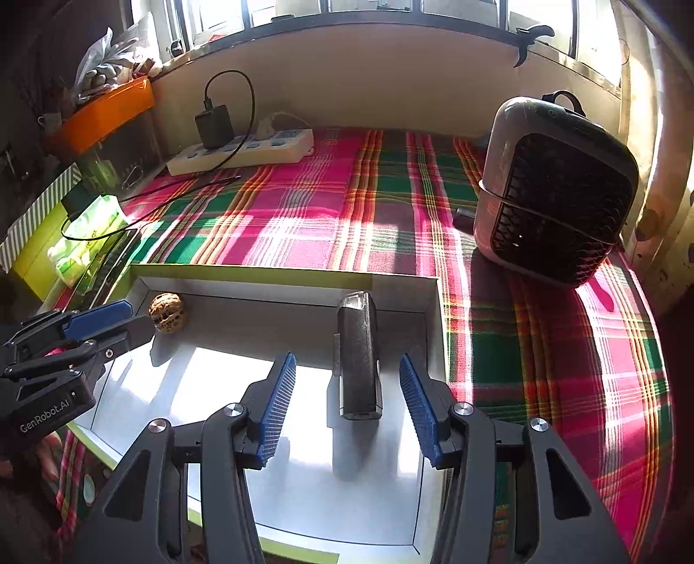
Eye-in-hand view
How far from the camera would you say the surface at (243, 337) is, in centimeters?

16.7 cm

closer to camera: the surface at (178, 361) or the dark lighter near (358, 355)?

the dark lighter near (358, 355)

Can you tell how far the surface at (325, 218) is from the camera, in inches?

9.5 in

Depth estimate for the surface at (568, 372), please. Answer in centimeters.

13.2 cm

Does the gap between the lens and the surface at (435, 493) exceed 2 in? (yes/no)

yes

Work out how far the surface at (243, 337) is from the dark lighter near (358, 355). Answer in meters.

0.083 m

